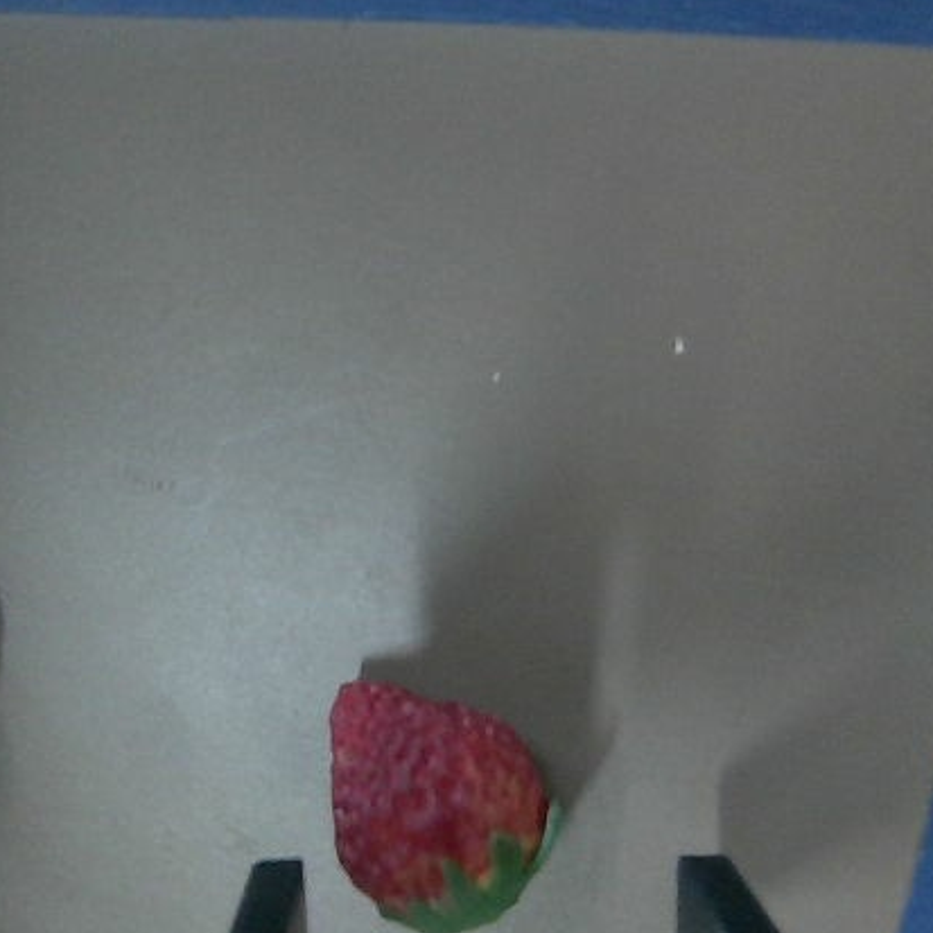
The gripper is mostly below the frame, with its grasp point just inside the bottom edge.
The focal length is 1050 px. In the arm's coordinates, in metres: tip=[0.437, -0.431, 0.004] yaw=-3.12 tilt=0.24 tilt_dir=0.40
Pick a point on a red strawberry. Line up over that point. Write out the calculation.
Red strawberry: pixel (443, 816)
Where the gripper would land: (489, 915)
Offset right in the picture ≈ -0.005 m
Offset up in the picture ≈ 0.021 m
Picture right, in the arm's axes = (cos(yaw), sin(yaw)) = (cos(-3.12), sin(-3.12)) = (-1.000, -0.022)
Picture up, in the arm's axes = (-sin(yaw), cos(yaw)) = (0.022, -1.000)
Move = offset right * picture right + offset up * picture up = -0.005 * (-1.000, -0.022) + 0.021 * (0.022, -1.000) = (0.005, -0.021) m
New position = tip + move = (0.437, -0.431) + (0.005, -0.021) = (0.442, -0.452) m
Length of the move = sqrt(0.005^2 + (-0.021)^2) = 0.022 m
Lined up already (within 0.02 m)? 0.022 >= 0.02, so no
